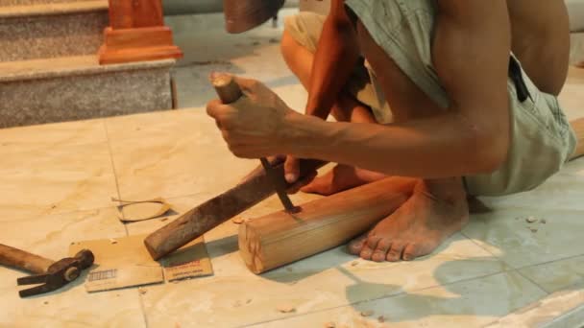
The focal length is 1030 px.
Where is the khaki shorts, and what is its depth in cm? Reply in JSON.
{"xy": [415, 60], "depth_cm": 119.7}
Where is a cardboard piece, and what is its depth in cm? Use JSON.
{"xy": [140, 264], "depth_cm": 128.4}
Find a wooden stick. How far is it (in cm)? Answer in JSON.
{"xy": [318, 223], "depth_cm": 129.1}
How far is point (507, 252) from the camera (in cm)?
130.5
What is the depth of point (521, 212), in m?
1.41
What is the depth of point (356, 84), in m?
1.47
